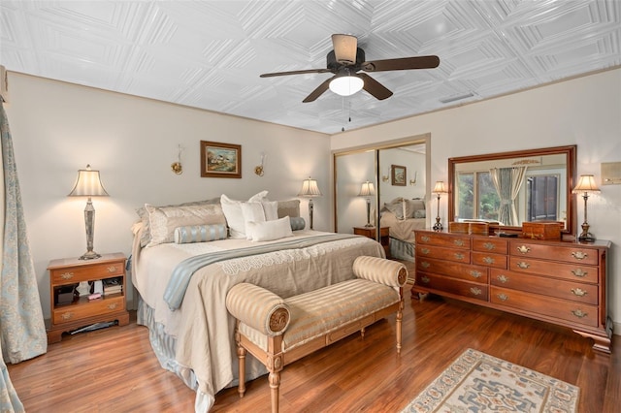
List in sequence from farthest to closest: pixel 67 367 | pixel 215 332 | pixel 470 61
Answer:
pixel 470 61, pixel 67 367, pixel 215 332

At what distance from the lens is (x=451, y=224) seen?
3541 millimetres

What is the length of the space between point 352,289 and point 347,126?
3357 mm

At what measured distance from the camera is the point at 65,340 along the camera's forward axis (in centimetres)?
263

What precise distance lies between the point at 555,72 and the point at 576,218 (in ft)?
4.85

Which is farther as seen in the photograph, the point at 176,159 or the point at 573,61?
the point at 176,159

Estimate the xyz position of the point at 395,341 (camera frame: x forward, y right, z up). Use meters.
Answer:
(2.58, 0.77, -1.23)

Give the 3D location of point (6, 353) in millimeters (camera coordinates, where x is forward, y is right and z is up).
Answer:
(2244, -2395, -1157)

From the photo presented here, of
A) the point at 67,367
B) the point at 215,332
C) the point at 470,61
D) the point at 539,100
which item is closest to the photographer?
the point at 215,332

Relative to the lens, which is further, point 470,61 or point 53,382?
point 470,61

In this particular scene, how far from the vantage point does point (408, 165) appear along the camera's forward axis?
14.6ft

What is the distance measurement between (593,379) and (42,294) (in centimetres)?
481

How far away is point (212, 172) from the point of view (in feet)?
13.2

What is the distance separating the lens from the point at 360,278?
266 centimetres

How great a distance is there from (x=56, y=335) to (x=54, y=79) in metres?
2.49

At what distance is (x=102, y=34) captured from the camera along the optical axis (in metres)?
2.13

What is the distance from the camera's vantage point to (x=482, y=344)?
2.51m

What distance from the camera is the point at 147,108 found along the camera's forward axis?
3447mm

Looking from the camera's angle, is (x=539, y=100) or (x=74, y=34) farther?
(x=539, y=100)

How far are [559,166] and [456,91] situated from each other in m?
1.33

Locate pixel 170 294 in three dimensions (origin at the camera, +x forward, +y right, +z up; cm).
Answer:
(203, -100, -63)

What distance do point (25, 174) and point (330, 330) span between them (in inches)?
128

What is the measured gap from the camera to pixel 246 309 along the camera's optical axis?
1.70 m
